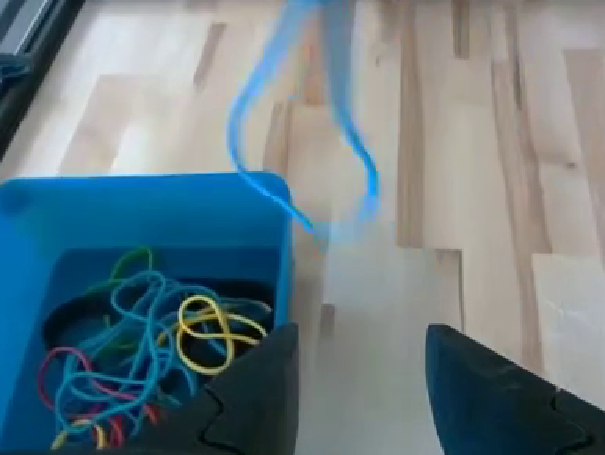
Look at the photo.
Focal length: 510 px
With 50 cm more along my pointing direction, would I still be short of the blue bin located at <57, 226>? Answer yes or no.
no
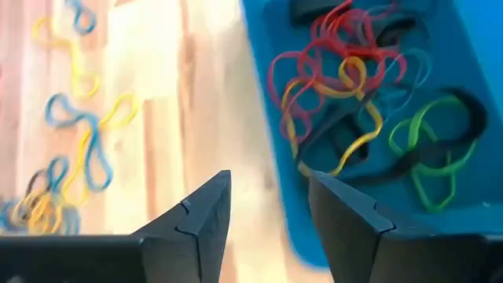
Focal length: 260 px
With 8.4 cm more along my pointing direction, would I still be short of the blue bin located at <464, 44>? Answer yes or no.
yes
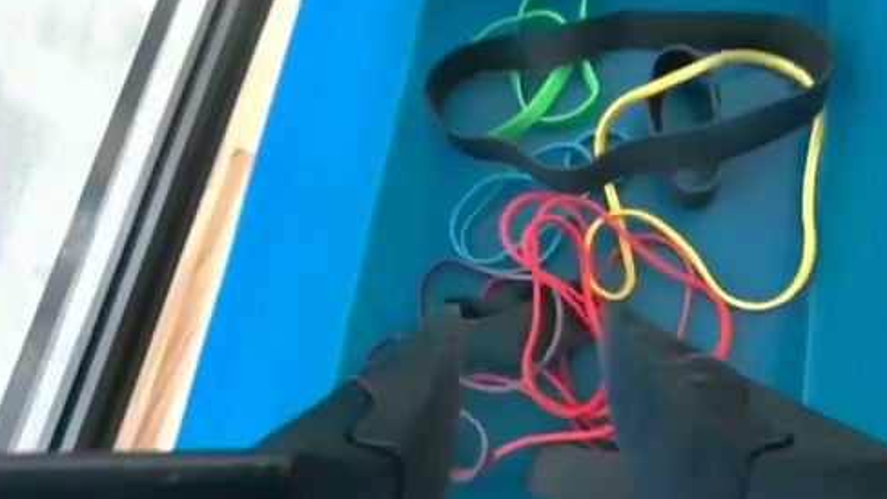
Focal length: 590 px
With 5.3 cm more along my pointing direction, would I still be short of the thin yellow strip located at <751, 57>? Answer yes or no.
yes
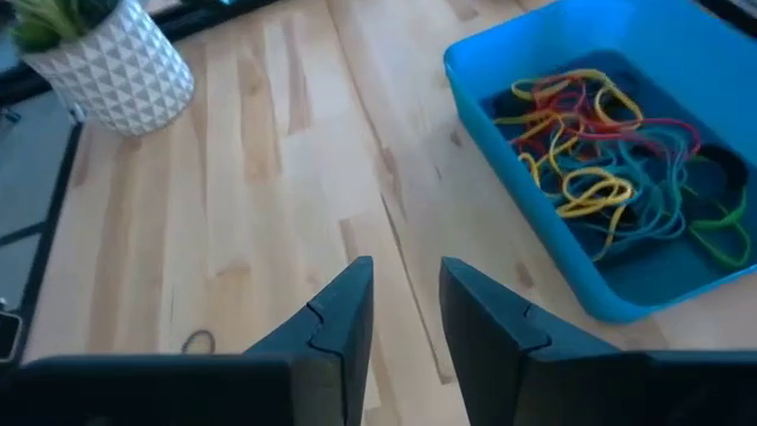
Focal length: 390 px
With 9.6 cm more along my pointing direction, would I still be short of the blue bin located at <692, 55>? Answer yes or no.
yes
